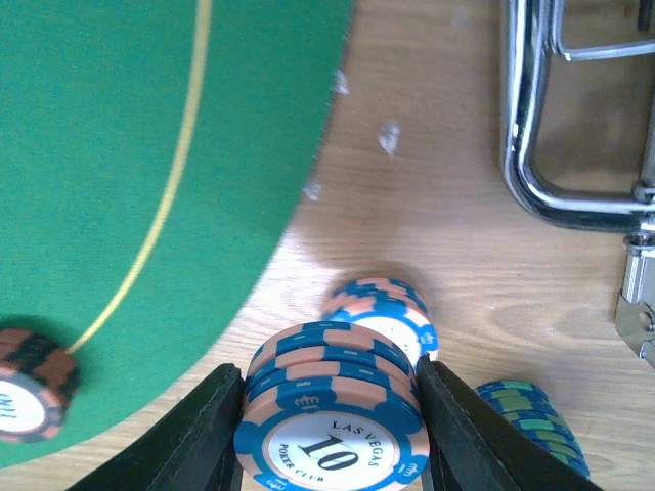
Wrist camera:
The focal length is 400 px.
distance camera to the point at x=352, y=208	12 centimetres
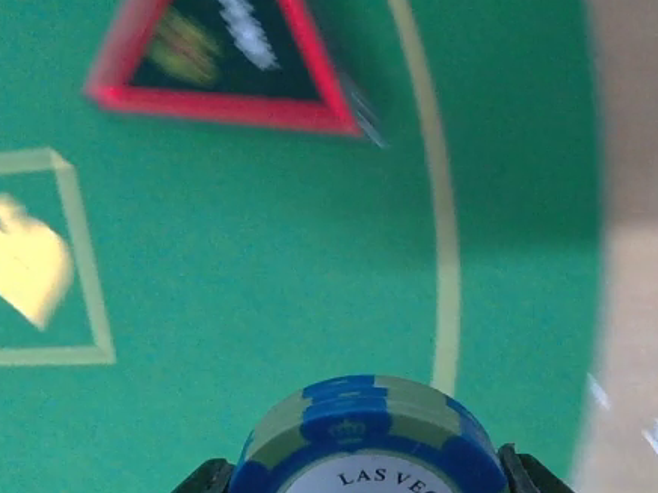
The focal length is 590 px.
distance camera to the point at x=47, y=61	15 centimetres
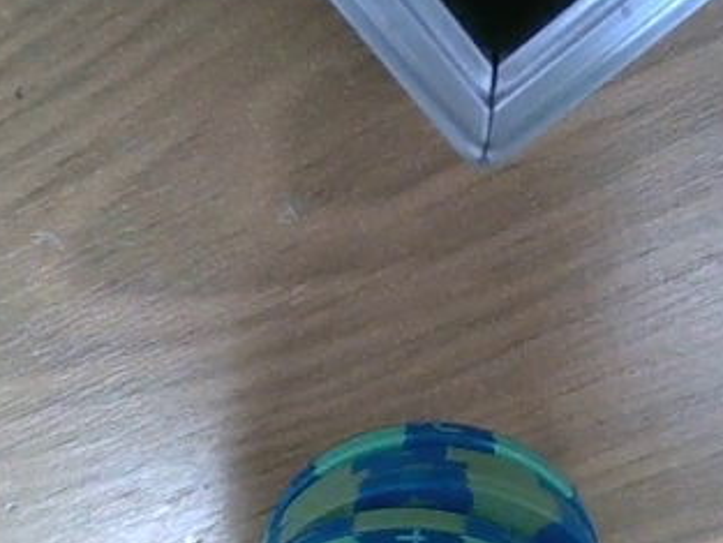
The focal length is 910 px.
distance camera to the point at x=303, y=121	9 centimetres
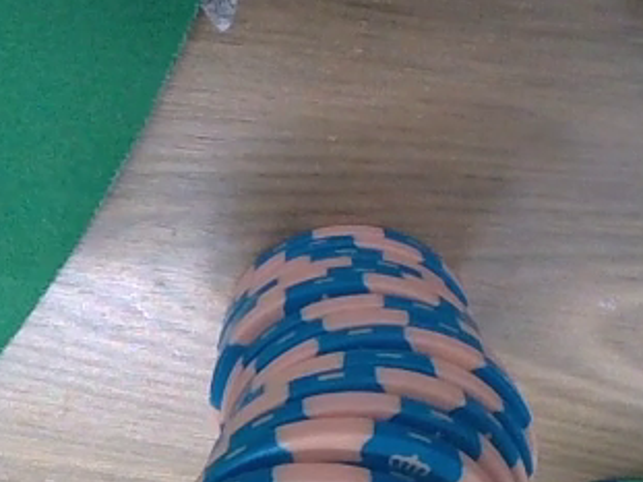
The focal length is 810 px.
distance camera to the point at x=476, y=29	11 centimetres
